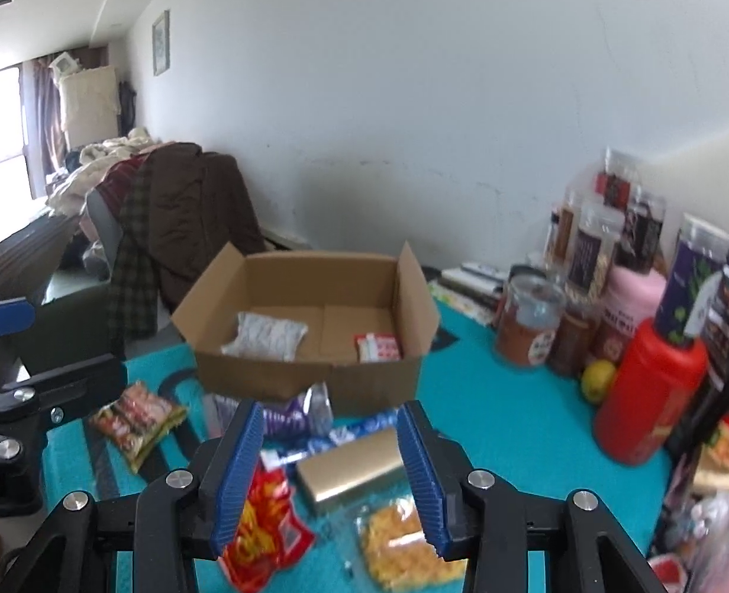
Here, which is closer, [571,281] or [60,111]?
[571,281]

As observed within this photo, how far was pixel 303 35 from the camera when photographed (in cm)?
79.6

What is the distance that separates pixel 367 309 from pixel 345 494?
0.338 metres

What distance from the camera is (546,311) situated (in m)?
0.413

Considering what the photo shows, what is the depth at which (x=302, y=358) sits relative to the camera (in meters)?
0.462

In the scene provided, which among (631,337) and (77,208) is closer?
(631,337)

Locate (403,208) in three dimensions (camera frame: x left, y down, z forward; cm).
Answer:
(-8.7, -19.3, 78.6)

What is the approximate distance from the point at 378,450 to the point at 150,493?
264mm

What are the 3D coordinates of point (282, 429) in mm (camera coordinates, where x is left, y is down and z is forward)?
(75, 124, 318)

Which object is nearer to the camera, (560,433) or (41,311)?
(560,433)

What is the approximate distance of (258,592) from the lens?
7.95 inches

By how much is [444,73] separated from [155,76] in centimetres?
196.1

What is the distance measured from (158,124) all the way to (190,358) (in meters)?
2.079

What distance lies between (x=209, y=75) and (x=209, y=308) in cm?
131.3

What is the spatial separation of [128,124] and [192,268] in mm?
2358

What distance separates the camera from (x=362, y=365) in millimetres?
338

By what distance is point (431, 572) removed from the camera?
210mm

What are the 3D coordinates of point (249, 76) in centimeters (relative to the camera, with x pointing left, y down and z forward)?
(36.7, -74.4, 102.0)

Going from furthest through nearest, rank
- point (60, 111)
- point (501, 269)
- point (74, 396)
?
point (60, 111) > point (501, 269) > point (74, 396)

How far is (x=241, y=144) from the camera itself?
118.7cm

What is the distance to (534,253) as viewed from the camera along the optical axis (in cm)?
57.0

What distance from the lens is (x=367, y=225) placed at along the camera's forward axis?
2.900 ft

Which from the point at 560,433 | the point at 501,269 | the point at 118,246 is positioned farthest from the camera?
the point at 118,246
